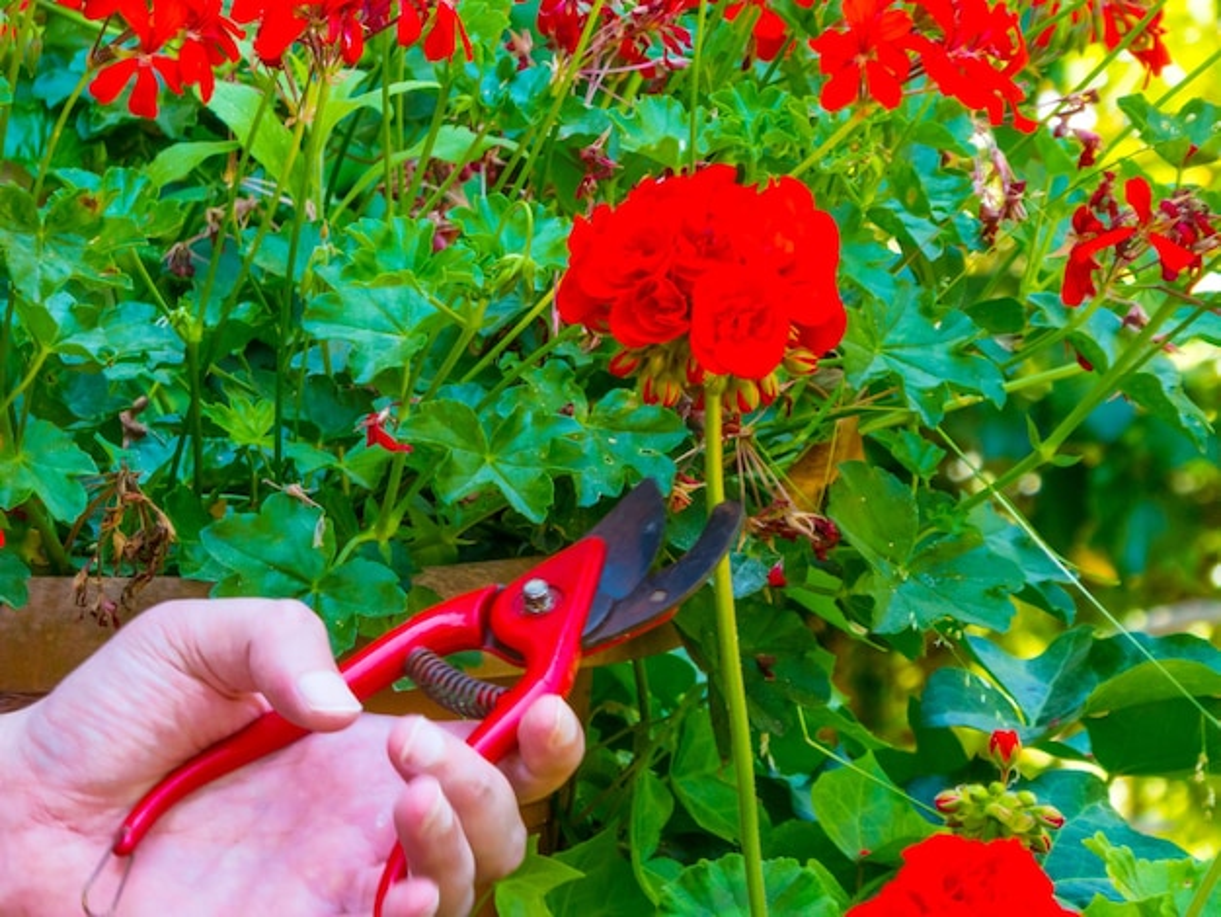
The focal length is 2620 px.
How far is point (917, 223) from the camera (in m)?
0.993
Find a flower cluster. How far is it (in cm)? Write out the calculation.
Position in the image: (708, 283)
Opposite edges: (564, 276), (837, 291)
Size in pixels = sqrt((837 - 564)^2 + (291 - 276)^2) = 273 px
Physical size ≈ 7.7 cm
Depth = focal length * physical size / size in pixels = 2620 * 7.7 / 273 = 73.9 cm
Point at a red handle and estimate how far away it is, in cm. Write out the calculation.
Position in the image: (279, 730)
Opposite edges: (112, 847), (498, 590)
Size in pixels = sqrt((498 - 112)^2 + (847 - 590)^2) = 464 px
Physical size ≈ 13.5 cm
Depth = focal length * physical size / size in pixels = 2620 * 13.5 / 464 = 76.2 cm
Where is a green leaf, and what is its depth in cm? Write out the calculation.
Position in the image: (301, 566)
Opposite edges: (213, 523), (400, 611)
Size in pixels = sqrt((400 - 213)^2 + (611 - 523)^2) = 207 px
Physical size ≈ 6.6 cm
Depth = focal length * physical size / size in pixels = 2620 * 6.6 / 207 = 83.5 cm
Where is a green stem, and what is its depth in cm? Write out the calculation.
Position in the image: (1085, 404)
Opposite edges: (970, 508), (1177, 301)
Size in pixels = sqrt((1177 - 970)^2 + (508 - 301)^2) = 293 px
Physical size ≈ 10.0 cm
Depth = focal length * physical size / size in pixels = 2620 * 10.0 / 293 = 89.4 cm
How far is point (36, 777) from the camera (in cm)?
78.6
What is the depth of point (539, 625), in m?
0.745
